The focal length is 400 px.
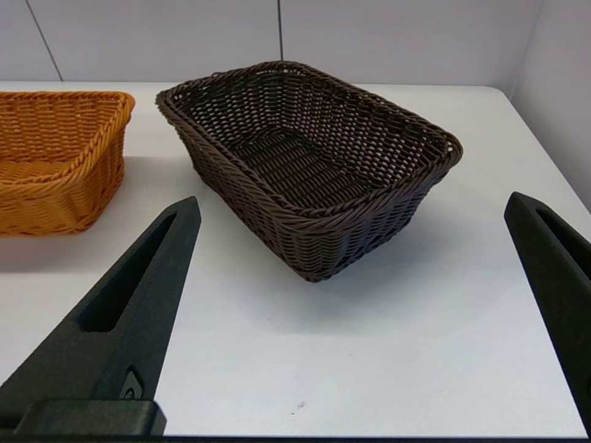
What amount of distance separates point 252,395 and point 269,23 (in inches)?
21.32

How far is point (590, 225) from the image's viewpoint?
14.70 inches

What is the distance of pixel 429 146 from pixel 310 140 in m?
0.17

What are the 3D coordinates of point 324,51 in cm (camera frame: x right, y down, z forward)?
(4.6, -26.9, 63.0)

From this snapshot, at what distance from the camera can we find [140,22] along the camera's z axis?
2.073 ft

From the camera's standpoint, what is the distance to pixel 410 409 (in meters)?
0.25

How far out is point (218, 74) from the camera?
0.45 meters

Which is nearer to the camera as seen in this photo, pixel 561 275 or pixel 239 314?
pixel 561 275

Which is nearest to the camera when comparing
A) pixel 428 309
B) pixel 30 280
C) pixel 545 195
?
pixel 428 309

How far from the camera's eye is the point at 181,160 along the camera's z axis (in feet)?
1.64

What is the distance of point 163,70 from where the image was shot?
68.3 cm

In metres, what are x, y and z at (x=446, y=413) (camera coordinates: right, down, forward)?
(0.097, 0.124, 0.249)

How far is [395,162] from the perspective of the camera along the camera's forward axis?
39.5cm

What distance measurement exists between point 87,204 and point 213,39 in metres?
0.37

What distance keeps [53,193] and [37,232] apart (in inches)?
2.81

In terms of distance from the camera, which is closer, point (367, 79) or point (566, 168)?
point (566, 168)

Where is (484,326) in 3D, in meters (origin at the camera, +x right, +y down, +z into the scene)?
(0.145, 0.080, 0.295)

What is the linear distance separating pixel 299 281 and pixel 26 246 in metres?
0.27

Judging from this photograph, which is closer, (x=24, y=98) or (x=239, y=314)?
(x=239, y=314)

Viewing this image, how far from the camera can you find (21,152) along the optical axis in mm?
505

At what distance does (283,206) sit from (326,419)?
143 mm

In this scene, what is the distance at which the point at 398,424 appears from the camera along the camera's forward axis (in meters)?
0.25

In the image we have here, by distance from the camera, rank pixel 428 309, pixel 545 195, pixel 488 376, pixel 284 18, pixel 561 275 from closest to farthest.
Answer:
pixel 561 275
pixel 488 376
pixel 428 309
pixel 545 195
pixel 284 18
